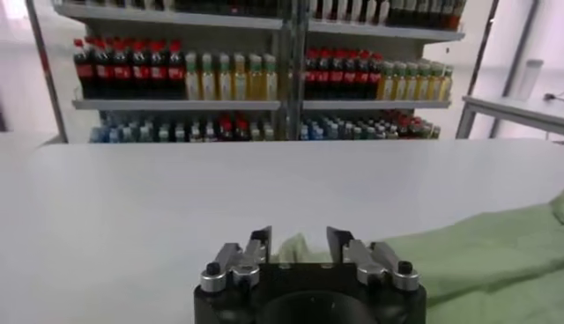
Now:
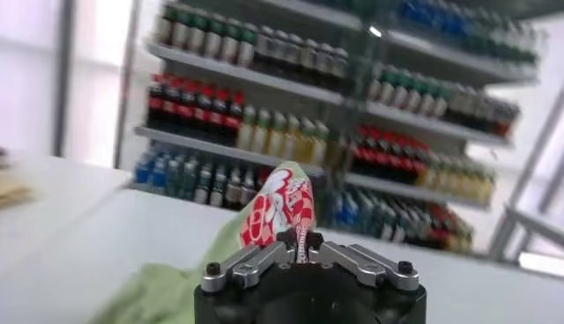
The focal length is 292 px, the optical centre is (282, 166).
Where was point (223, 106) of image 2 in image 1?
[160, 58]
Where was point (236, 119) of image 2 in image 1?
[178, 69]
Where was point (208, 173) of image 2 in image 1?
[166, 132]
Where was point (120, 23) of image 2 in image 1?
out of view
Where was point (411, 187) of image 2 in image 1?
[371, 100]
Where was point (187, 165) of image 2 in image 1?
[142, 130]
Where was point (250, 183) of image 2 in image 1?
[211, 132]
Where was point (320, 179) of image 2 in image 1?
[279, 112]
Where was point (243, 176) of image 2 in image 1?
[204, 128]
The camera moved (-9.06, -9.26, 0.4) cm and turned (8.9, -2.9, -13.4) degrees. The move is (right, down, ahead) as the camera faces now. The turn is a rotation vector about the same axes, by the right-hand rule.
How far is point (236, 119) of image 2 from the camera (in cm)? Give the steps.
Same point in image 1: (178, 69)
Lens distortion: small
Corrected for the turn = (178, 69) rotated by (-8.9, 2.9, 13.4) degrees = (217, 100)
Parallax in x = 217 - 236 = -19 px
Pixels from centre = 217 - 282 = -65 px
Depth = (focal length * move right - pixels from centre * move ahead) / parallax = (292 * (-9.06) - (-65) * 0.4) / (-19) = (-2645.52 - (-26)) / (-19) = -2619.52 / (-19) = 137.9 cm
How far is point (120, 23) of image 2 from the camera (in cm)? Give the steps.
Same point in image 1: out of view, so can't triangulate
Depth by eye ~ 180.4 cm
